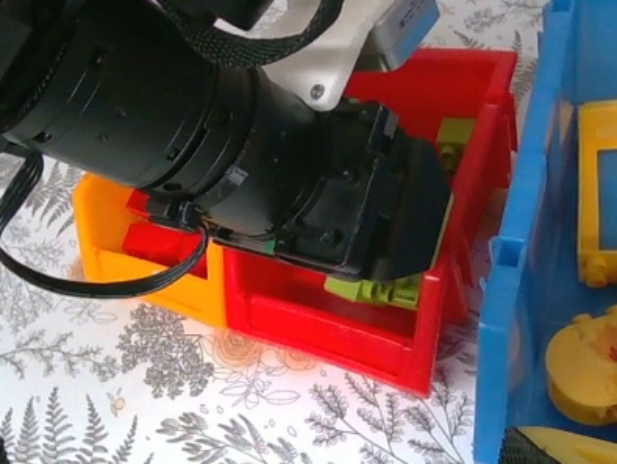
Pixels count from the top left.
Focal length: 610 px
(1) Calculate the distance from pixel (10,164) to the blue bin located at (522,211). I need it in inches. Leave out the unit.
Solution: 19.1
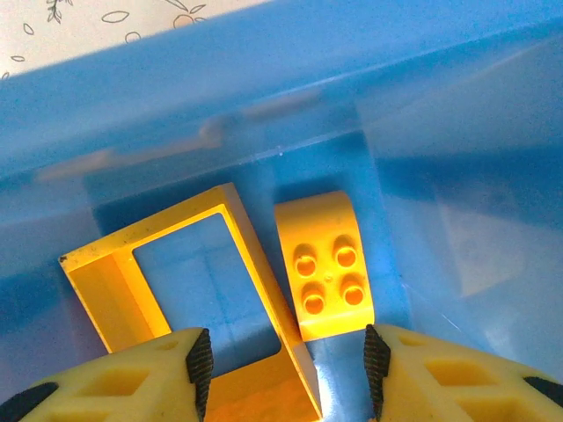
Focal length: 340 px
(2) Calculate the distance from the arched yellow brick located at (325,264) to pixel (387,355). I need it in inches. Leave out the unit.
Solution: 2.4
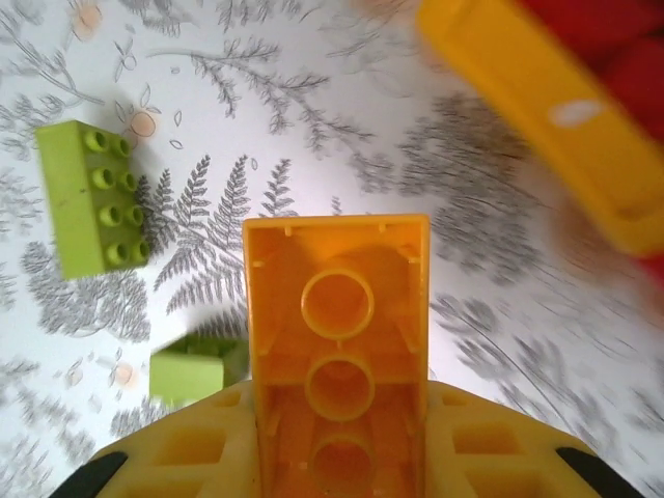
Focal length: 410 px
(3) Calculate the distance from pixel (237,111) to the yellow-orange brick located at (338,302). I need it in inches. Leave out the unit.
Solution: 5.7
